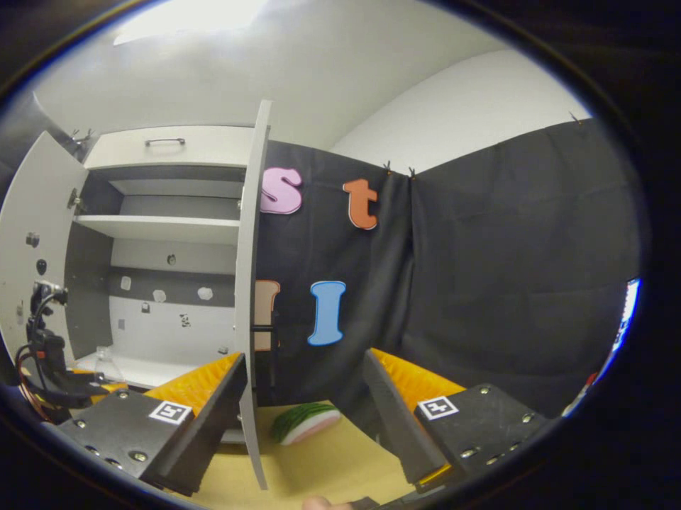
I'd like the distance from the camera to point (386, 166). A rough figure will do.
119 cm
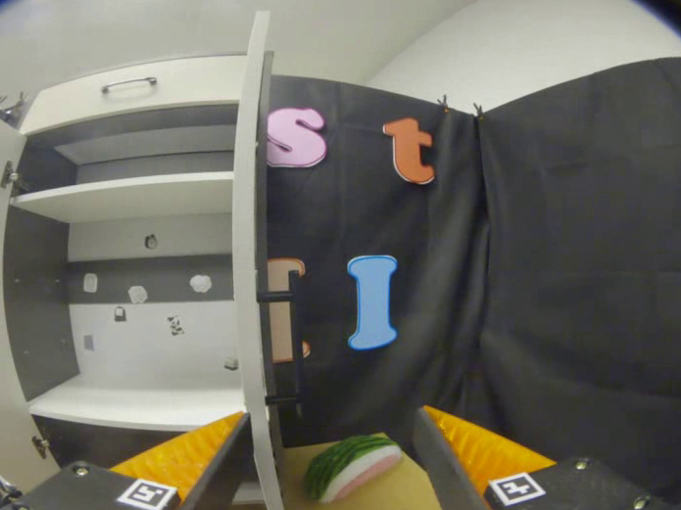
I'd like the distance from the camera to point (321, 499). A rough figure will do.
55 cm
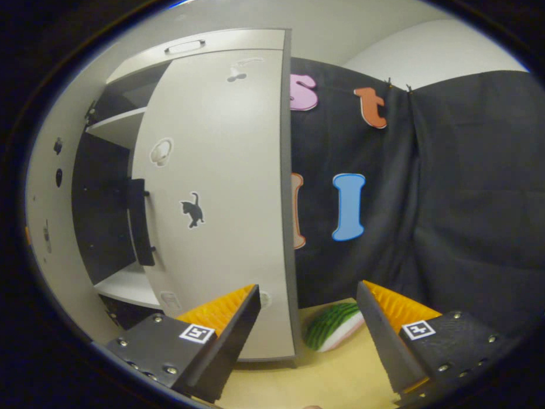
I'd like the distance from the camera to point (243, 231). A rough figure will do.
28 cm
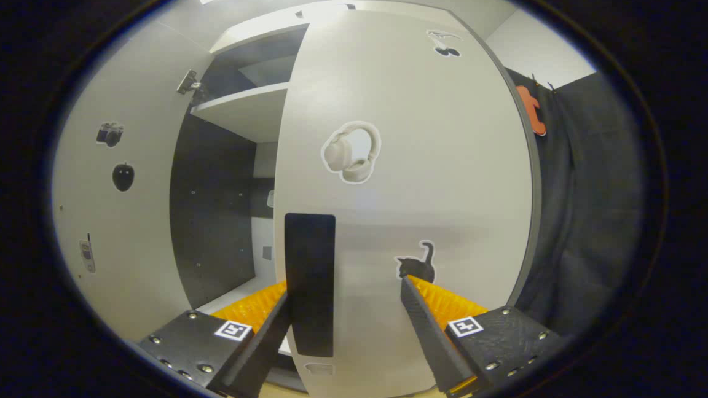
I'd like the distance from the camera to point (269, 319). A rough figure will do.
8 cm
